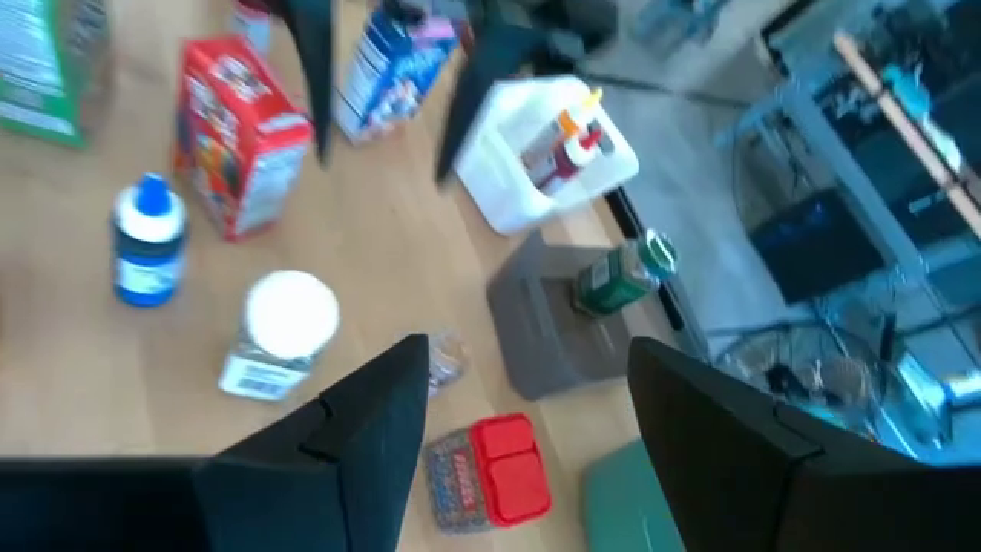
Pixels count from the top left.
Operator question: is the small jar at x=292, y=316 to the gripper's left in this view? Reply YES or NO. -> YES
Test item: indicate whether the blue-capped bottle at x=150, y=215 is located left or right of the gripper. -> left
If we only count the gripper's forward direction, how far is the blue-capped bottle at x=150, y=215 from the fingertips? -> 150 mm
How far must the end effector move forward until its tips are level with the small jar at x=292, y=316? -> 136 mm
